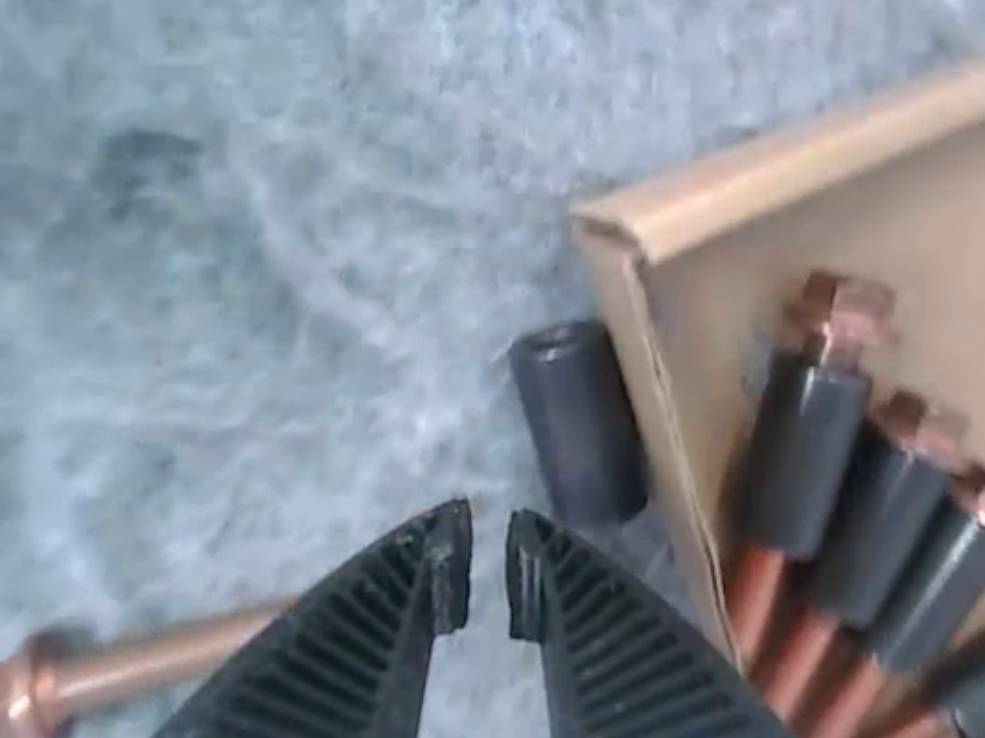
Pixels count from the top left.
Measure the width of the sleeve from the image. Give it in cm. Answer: 1.7 centimetres
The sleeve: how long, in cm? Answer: 3.5 centimetres
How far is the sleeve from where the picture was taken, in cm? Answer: 13.7 centimetres
